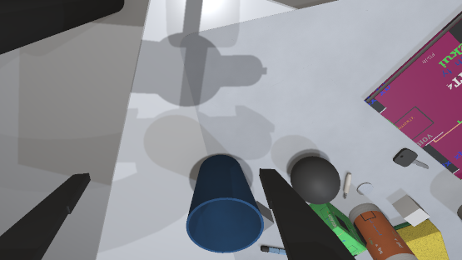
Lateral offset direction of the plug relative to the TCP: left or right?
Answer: The answer is right.
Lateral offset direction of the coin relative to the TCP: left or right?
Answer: Right, as far as I can tell.
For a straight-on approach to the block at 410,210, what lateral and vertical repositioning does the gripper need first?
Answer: You'd go 32.6 centimeters to the right and 20.3 centimeters down.
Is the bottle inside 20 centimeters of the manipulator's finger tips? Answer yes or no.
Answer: no
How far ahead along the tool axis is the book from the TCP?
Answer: 18.0 centimeters or so.
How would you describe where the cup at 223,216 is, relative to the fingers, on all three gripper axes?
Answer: That's 4.6 centimeters to the right, 18.9 centimeters down and 15.0 centimeters forward.
